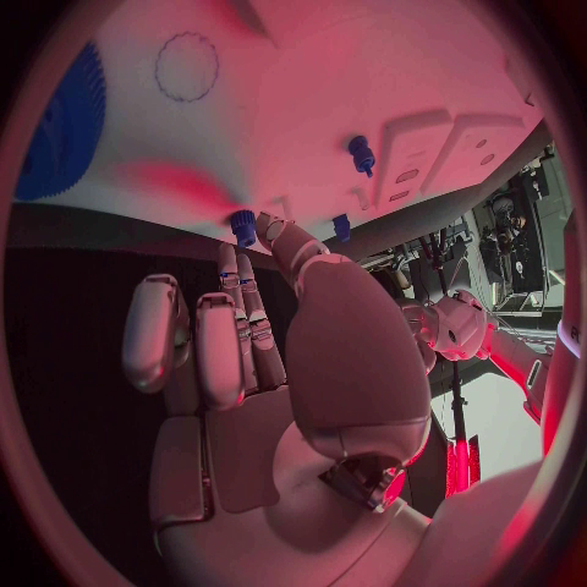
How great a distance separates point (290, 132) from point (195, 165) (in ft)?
0.18

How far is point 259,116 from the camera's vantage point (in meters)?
0.06

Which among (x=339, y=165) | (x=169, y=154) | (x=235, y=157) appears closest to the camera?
(x=169, y=154)

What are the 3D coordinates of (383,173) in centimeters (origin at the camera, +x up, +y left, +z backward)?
(8.4, -8.2, -11.6)

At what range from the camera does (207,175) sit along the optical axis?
83 mm

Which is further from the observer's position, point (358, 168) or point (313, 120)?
point (358, 168)

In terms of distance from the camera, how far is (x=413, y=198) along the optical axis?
0.588ft

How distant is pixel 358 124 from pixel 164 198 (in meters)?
0.13

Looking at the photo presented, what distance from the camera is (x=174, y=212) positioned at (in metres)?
0.10

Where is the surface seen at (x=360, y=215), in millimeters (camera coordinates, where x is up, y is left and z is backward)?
(87, -99, -208)

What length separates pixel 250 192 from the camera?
11.3 centimetres

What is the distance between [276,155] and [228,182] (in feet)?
0.12

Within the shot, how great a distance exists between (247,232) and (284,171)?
0.169 feet

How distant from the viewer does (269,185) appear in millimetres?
112

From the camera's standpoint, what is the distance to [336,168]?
112mm

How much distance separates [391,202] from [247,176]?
17.1cm

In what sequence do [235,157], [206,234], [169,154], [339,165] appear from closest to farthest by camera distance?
[169,154]
[235,157]
[339,165]
[206,234]

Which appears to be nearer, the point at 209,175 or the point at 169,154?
the point at 169,154

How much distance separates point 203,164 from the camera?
0.246 ft

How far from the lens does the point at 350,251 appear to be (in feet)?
1.39

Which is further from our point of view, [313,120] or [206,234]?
[206,234]

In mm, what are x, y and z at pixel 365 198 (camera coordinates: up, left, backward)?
(76, -76, -145)

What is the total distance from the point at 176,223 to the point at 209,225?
0.03m
